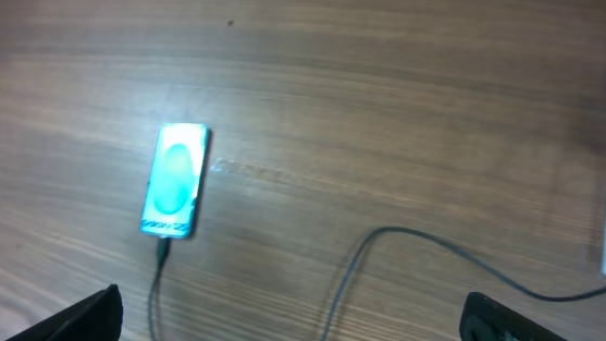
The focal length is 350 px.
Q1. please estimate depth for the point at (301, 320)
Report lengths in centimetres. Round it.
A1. roughly 38 centimetres

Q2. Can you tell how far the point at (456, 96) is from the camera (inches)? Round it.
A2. roughly 16 inches

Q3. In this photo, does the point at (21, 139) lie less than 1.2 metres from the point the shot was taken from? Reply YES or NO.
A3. YES

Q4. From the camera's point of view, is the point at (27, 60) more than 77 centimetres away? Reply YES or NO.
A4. NO

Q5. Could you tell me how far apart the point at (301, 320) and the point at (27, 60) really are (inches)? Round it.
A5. roughly 23 inches

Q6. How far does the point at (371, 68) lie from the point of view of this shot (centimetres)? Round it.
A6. roughly 44 centimetres

